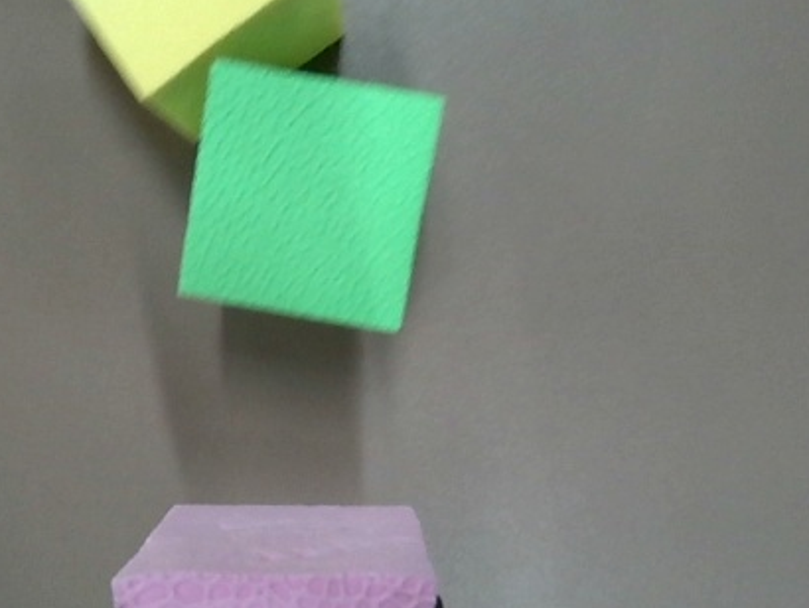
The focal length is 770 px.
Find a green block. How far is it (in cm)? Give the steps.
Pixel: (312, 164)
Edges: (288, 315), (329, 78)
Size in the image = √((329 − 288)² + (315 − 78)²) = 241 px
Real size ≈ 6.1 cm
Depth = focal length × real size ÷ size in the image = 770 × 6.1 ÷ 241 = 19.5 cm
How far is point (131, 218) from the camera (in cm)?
26.1
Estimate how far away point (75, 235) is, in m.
0.263
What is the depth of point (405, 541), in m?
0.151
